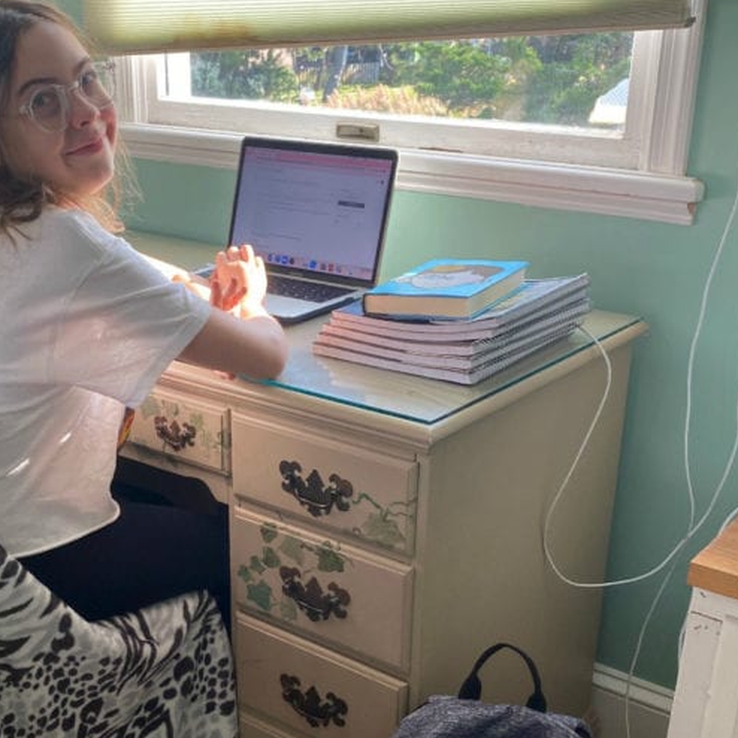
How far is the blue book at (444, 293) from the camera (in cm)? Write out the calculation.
Endpoints: (370, 290), (517, 289)
True size: about 19.0 cm
Size in pixels = sqrt((517 - 370)^2 + (290 - 289)^2) = 147 px
Focal length: about 1150 px
Distance from the camera = focal length * true size / size in pixels = 1150 * 19.0 / 147 = 148.6 cm
